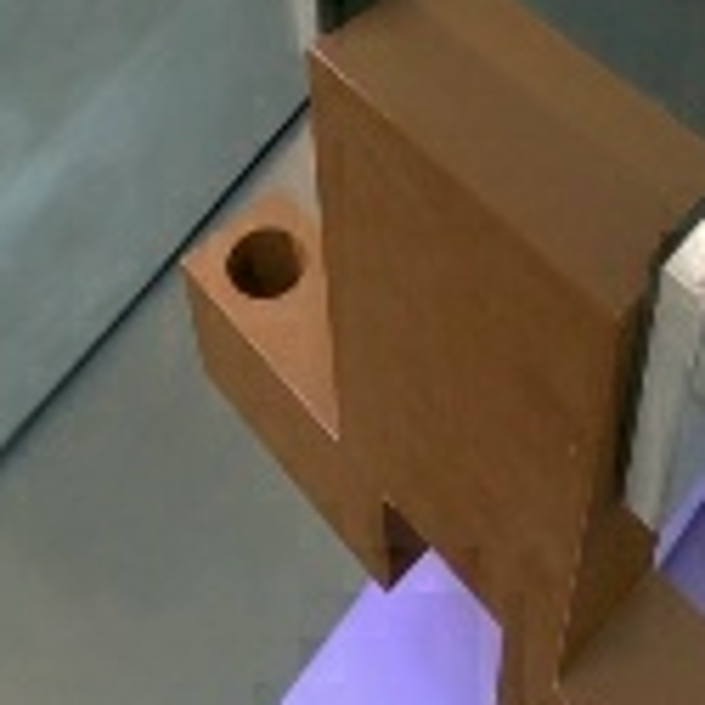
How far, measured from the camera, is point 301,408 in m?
0.19

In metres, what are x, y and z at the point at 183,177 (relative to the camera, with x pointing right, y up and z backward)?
(-0.102, 0.079, -0.571)

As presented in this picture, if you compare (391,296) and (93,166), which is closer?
(391,296)

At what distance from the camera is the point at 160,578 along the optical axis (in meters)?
0.49

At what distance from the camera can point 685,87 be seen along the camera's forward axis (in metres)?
0.44

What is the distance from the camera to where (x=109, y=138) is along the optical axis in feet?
1.82

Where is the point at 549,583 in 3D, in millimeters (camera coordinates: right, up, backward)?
(32, -28, -139)

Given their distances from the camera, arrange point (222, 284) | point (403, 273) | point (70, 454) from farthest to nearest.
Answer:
point (70, 454), point (222, 284), point (403, 273)

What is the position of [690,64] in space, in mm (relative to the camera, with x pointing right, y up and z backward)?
(166, 106, -430)

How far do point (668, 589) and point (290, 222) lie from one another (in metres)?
0.11

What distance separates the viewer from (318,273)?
0.22 m

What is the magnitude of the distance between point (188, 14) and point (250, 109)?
54 millimetres

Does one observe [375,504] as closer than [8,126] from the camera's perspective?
Yes

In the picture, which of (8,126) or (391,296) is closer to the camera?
(391,296)

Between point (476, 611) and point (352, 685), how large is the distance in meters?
0.06

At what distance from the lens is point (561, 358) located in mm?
116

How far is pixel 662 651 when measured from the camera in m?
0.16

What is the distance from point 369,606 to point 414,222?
0.938 feet

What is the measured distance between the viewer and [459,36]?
138 millimetres

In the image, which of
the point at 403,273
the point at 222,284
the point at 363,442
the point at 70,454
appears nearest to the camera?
the point at 403,273

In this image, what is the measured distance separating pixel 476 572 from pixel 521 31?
7.0 cm

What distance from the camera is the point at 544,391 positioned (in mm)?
122

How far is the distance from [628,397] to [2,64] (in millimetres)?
495
